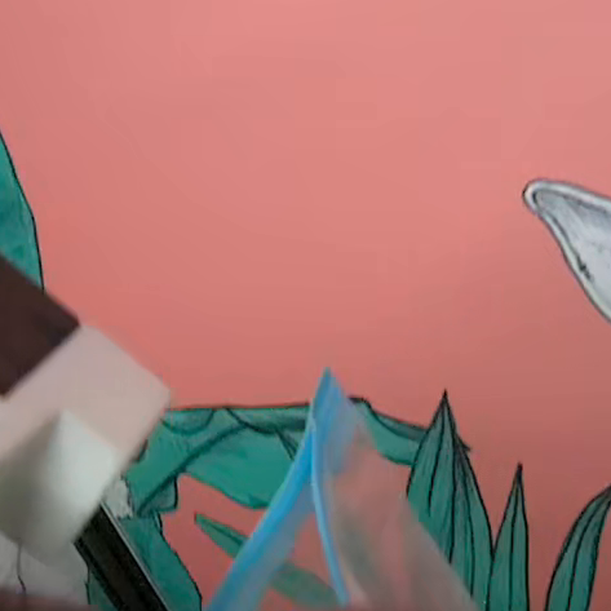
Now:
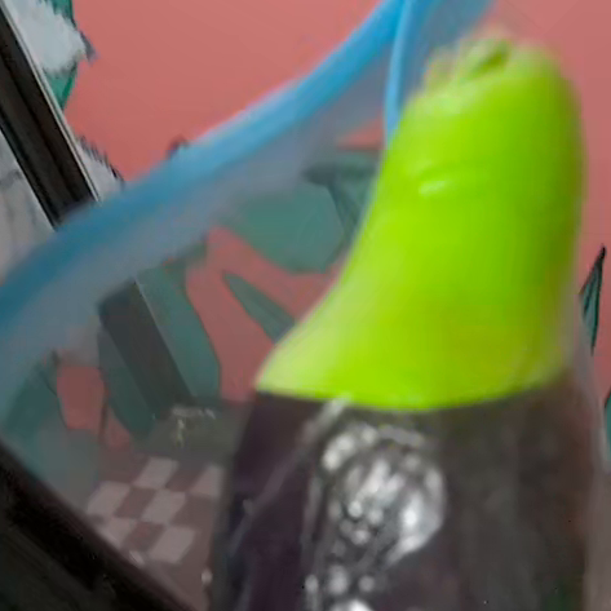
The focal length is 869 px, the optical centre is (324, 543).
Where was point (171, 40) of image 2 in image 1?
[132, 335]
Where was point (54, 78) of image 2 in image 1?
hidden
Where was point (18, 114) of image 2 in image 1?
hidden
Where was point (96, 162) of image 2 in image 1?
hidden
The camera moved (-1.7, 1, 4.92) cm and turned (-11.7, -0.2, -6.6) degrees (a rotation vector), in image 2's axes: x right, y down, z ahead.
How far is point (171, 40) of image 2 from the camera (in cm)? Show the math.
In image 1: (132, 335)
Lens distortion: small, but non-square pixels can throw off triangulation
Depth by eye ≈ 53.7 cm
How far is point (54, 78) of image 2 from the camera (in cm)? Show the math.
In image 1: hidden, so can't triangulate
Depth by eye ≈ 61.1 cm
